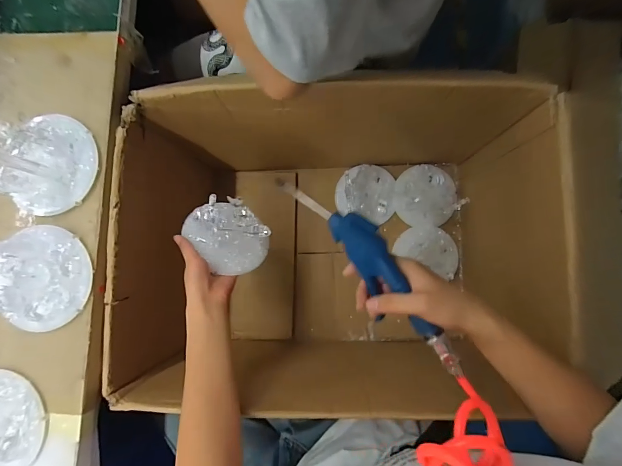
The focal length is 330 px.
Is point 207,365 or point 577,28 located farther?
point 577,28

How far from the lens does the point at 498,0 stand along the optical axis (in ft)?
4.043

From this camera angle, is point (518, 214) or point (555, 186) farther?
point (518, 214)

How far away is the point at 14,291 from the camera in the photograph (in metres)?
0.419

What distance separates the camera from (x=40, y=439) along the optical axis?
41.0 centimetres

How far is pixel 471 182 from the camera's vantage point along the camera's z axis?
0.637 metres

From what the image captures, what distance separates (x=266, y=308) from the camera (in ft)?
2.282

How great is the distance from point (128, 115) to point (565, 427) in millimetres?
616

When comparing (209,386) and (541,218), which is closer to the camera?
(209,386)

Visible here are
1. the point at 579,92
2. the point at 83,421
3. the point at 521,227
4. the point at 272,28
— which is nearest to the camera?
the point at 272,28

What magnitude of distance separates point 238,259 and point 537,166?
1.415 feet

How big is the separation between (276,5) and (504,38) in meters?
1.354

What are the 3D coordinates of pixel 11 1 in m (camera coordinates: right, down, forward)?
(-0.418, -0.324, 0.465)

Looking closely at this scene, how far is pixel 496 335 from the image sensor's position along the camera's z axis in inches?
12.36

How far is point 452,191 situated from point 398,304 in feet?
1.479

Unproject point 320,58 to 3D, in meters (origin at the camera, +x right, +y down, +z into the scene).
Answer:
(0.010, -0.169, 0.322)

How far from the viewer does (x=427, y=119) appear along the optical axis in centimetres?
59.8

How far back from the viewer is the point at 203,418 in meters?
0.346

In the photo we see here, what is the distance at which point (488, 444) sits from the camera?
0.803 ft

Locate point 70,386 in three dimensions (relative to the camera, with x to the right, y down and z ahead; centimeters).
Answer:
(-30.0, 19.1, 41.5)

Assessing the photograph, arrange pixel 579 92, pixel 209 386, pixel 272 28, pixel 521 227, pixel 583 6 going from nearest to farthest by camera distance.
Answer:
pixel 272 28
pixel 209 386
pixel 521 227
pixel 583 6
pixel 579 92

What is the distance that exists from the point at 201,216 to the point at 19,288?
237 millimetres

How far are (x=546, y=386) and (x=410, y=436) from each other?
7.46 inches
